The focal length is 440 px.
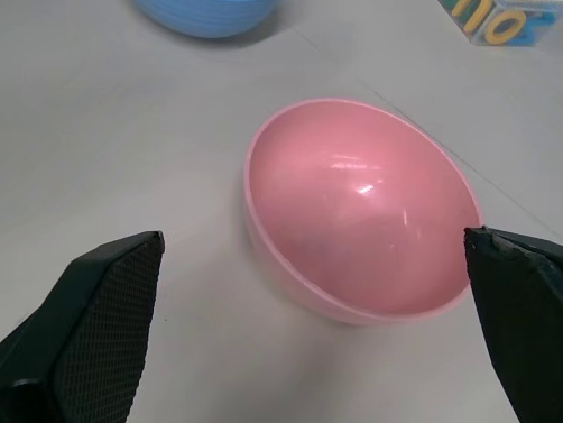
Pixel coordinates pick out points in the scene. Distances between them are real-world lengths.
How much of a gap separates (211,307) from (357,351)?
0.08 m

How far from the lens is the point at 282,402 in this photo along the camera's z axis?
0.21 metres

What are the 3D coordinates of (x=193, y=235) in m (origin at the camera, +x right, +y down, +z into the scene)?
(-0.049, 0.013, 0.245)

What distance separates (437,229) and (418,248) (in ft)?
0.05

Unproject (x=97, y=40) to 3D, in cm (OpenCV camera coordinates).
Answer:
(-13.1, -12.1, 30.5)

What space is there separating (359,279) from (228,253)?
77 mm

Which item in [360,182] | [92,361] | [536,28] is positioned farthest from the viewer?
[536,28]

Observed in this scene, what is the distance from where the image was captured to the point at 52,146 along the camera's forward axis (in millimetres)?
251

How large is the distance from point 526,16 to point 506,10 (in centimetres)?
4.3

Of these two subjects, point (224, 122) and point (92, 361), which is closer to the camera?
point (92, 361)

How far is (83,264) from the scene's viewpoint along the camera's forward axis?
7.6 centimetres

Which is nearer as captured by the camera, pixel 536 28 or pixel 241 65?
pixel 241 65

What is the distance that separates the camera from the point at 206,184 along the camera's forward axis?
0.27 metres

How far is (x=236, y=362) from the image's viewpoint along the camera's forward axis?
21.7 cm

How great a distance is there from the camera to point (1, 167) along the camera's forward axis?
0.23 m

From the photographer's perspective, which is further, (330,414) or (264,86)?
(264,86)

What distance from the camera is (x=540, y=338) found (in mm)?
72

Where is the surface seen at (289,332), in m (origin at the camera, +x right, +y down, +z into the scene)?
(0.004, 0.063, 0.233)

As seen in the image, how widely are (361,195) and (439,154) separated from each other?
0.05m

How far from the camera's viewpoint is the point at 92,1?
0.33 metres

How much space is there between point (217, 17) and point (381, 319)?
0.706 ft

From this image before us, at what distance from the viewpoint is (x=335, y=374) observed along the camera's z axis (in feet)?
0.75

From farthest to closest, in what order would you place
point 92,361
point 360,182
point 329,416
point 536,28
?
point 536,28 → point 360,182 → point 329,416 → point 92,361
